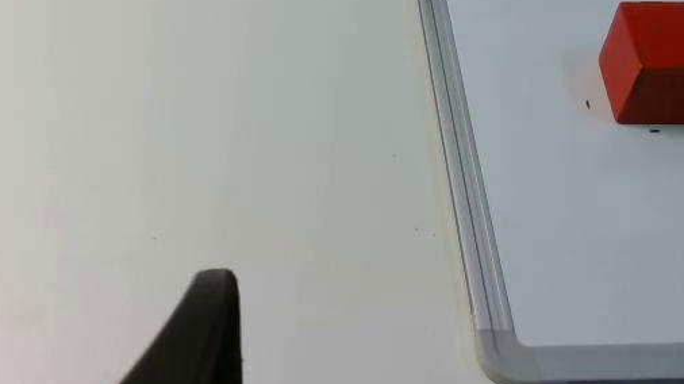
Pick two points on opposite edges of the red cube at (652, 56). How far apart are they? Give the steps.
Actual size: about 6.8 cm
Edge pixels: (652, 3), (652, 123)
Size in pixels = 123 - 3 = 120 px
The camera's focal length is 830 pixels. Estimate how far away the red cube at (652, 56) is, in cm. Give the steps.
Depth = focal length * actual size / size in pixels = 830 * 6.8 / 120 = 47.0 cm
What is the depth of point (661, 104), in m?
0.46
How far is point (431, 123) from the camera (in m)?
0.49
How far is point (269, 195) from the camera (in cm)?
46.1
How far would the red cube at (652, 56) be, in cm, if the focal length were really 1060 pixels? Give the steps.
Depth = focal length * actual size / size in pixels = 1060 * 6.8 / 120 = 60.1 cm
